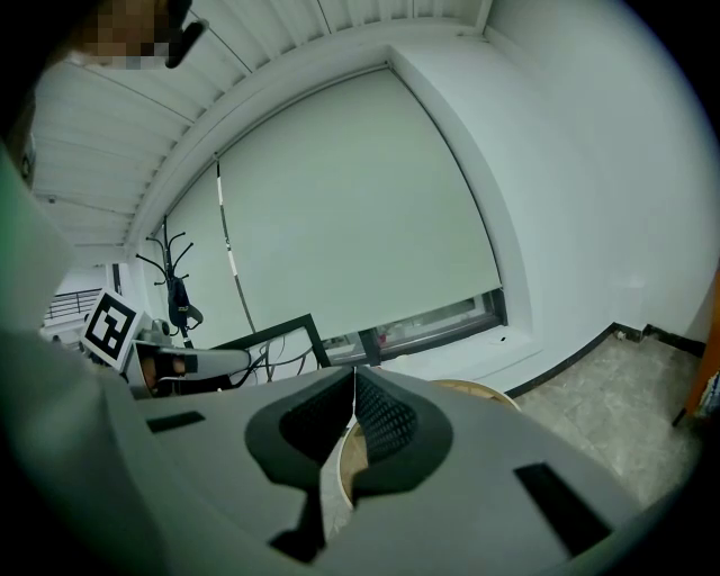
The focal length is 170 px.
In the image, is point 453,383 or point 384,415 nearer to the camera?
point 384,415

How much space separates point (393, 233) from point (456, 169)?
55.4 cm

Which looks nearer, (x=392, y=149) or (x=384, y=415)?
(x=384, y=415)

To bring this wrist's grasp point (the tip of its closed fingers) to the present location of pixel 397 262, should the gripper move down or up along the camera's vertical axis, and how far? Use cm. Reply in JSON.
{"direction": "up", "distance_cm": 18.4}

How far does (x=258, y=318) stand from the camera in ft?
3.827

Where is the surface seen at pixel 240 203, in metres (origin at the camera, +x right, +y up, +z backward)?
(-0.919, 0.652, -1.100)

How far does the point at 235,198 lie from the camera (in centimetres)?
110.6

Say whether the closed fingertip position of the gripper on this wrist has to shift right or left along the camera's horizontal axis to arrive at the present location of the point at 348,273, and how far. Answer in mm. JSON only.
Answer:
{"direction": "left", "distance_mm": 49}

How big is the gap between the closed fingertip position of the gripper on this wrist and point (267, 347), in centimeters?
15.1

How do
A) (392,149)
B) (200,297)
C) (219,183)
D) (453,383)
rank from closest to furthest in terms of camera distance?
(453,383), (392,149), (219,183), (200,297)

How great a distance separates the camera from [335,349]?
1337mm

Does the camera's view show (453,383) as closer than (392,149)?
Yes

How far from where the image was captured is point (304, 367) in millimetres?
213

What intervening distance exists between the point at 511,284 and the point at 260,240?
1.604 metres

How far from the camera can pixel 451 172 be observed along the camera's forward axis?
806 millimetres

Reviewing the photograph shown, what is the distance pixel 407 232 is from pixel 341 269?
434 millimetres

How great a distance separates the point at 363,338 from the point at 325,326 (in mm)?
255

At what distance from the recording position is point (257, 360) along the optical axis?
7.37 inches

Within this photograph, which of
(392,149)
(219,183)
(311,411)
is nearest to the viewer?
(311,411)

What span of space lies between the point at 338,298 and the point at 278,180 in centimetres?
92.2

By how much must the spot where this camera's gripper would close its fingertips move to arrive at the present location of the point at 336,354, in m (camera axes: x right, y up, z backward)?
(-0.160, -0.502, -1.206)

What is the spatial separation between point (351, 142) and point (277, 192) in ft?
1.959

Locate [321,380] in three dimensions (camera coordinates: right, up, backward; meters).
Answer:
(-0.019, -0.049, -0.081)

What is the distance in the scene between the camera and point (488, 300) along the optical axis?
1.028 meters

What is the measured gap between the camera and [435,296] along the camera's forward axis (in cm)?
90.3

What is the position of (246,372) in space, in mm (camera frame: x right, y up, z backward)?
(-134, -105, -172)

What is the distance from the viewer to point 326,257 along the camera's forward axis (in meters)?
1.004
